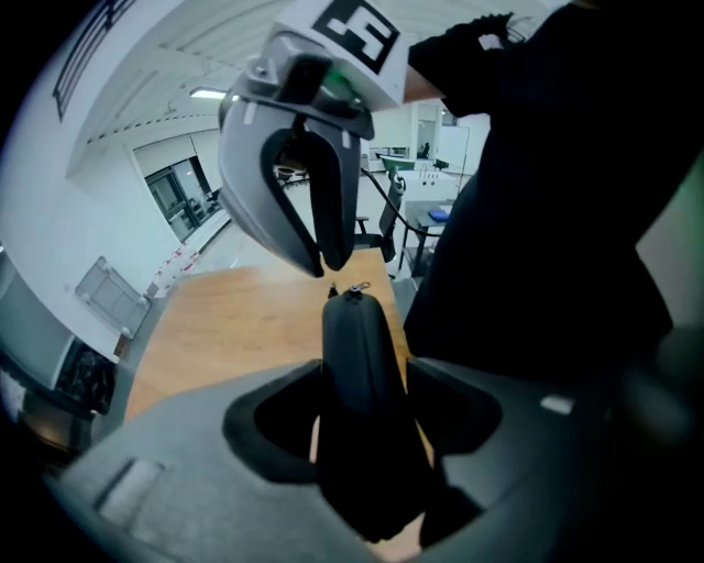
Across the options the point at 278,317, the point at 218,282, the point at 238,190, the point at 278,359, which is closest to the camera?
the point at 238,190

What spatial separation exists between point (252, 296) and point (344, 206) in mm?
557

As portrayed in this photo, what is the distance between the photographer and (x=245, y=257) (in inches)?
95.14

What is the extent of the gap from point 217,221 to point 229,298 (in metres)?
3.941

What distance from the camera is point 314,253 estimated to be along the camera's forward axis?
0.088 m

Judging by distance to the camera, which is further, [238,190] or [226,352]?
[226,352]

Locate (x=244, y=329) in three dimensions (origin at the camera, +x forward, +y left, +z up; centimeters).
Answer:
(42.2, 34.1, -15.2)

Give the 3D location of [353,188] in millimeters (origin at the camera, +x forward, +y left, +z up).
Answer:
(102, 4, 60)

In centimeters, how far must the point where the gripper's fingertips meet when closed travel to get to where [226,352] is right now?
49.0

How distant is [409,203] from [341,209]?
4.385 ft

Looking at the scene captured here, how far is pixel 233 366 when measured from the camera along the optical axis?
0.341 metres

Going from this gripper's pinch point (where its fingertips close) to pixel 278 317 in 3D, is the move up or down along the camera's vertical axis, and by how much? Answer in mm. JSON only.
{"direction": "down", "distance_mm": 61}

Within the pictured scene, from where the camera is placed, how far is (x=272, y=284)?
540 millimetres

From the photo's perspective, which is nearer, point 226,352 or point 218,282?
point 226,352

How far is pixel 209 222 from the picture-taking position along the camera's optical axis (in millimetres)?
2813

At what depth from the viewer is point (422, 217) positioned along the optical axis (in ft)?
3.503

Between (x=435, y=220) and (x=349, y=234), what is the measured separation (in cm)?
111.4

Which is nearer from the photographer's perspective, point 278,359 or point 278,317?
point 278,359

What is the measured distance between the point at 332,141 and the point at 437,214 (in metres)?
1.148

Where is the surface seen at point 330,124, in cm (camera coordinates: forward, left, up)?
(8.1, 1.8, 9.7)

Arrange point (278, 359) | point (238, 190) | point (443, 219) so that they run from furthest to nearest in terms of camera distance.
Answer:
point (443, 219) > point (278, 359) > point (238, 190)

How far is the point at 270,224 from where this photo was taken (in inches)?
2.77

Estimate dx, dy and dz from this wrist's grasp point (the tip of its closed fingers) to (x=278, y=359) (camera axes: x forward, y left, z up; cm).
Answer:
(25.2, 20.8, -14.7)

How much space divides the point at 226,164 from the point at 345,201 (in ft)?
0.226

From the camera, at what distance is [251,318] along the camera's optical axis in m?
0.449

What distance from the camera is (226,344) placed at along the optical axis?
0.386 meters

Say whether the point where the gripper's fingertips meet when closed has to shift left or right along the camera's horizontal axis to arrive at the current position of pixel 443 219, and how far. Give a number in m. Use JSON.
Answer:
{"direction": "right", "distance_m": 0.556}
